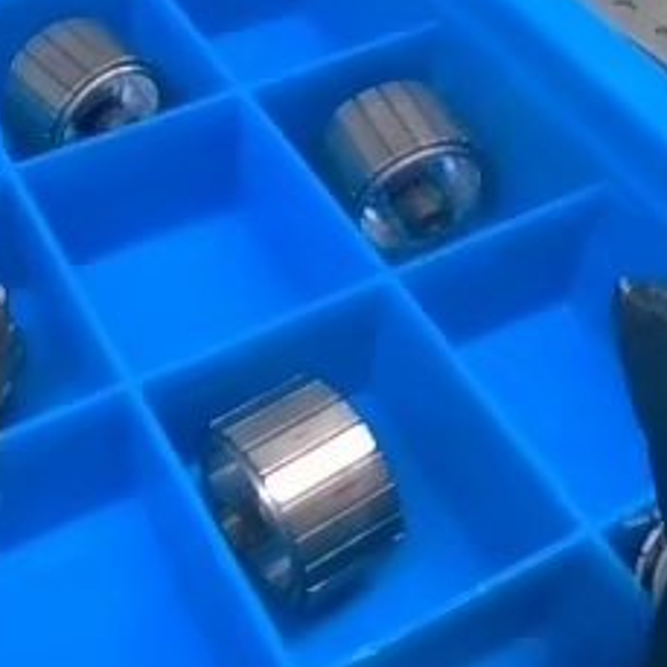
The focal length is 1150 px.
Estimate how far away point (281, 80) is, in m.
0.250
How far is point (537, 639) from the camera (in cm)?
19.6
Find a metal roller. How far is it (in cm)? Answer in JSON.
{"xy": [295, 479], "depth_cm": 18.8}
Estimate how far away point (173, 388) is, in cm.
20.2
